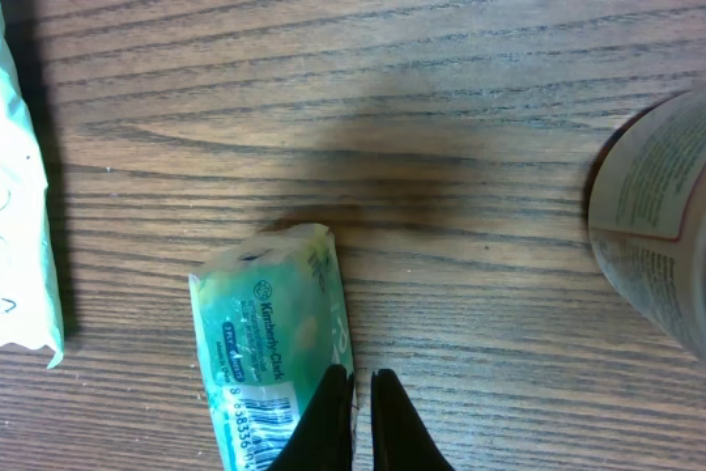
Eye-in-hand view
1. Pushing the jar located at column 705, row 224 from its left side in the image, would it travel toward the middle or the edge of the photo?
the edge
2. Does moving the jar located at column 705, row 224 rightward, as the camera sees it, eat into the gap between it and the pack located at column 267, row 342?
no
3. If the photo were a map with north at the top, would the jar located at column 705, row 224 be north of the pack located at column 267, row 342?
yes
